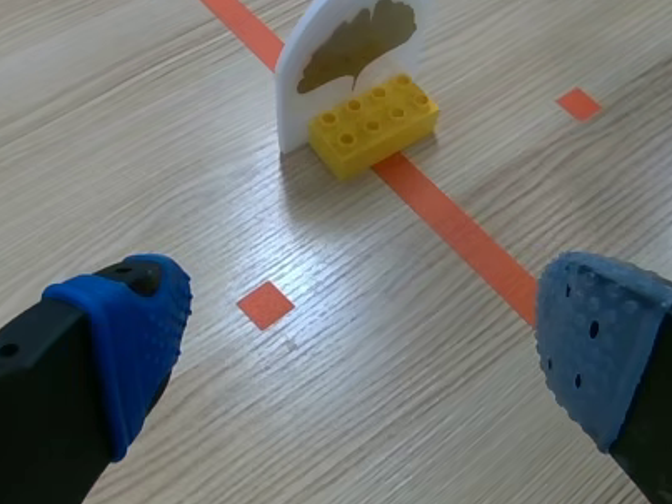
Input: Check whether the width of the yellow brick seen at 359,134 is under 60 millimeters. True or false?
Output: true
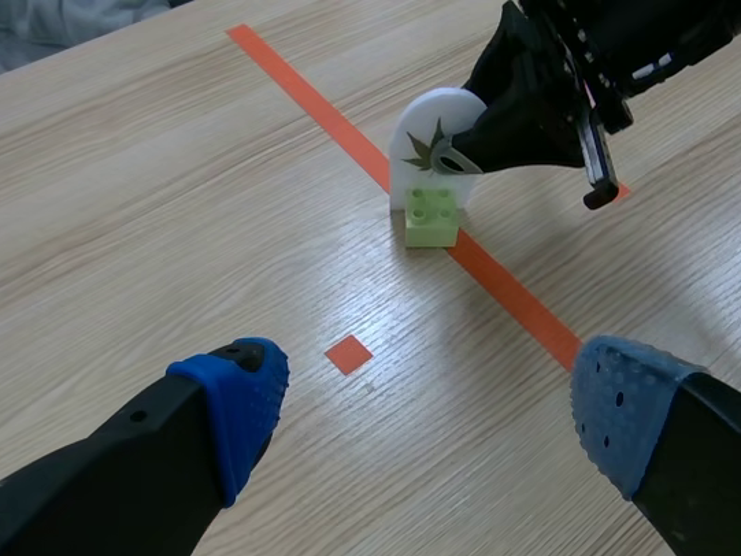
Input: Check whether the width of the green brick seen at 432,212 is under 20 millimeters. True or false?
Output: false
